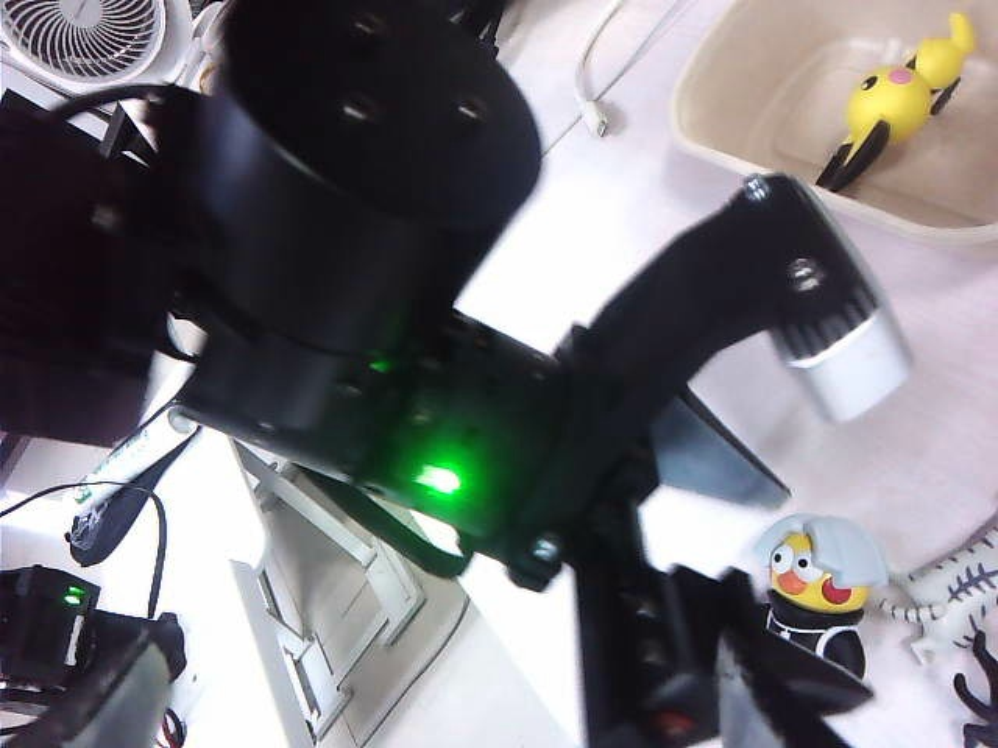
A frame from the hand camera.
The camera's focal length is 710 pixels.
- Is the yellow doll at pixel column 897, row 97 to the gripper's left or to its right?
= right
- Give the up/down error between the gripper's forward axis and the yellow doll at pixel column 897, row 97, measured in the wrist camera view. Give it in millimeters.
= 27 up
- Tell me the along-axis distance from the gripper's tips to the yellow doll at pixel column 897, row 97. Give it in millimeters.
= 239
